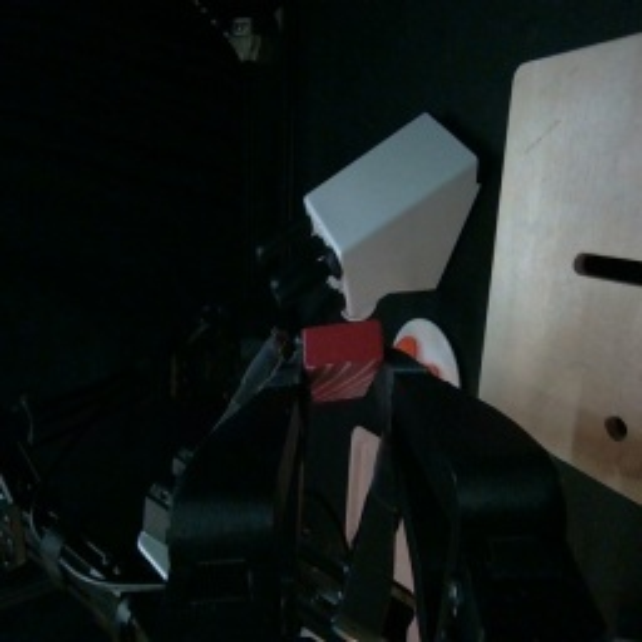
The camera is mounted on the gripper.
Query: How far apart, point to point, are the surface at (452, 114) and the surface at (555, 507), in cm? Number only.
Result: 36.1
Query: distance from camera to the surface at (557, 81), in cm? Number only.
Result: 19.0
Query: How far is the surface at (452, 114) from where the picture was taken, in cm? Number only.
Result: 37.7
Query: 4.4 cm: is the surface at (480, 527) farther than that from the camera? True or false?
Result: True.
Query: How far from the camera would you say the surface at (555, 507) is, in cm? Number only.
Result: 7.2
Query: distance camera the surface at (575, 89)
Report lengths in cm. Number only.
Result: 18.3
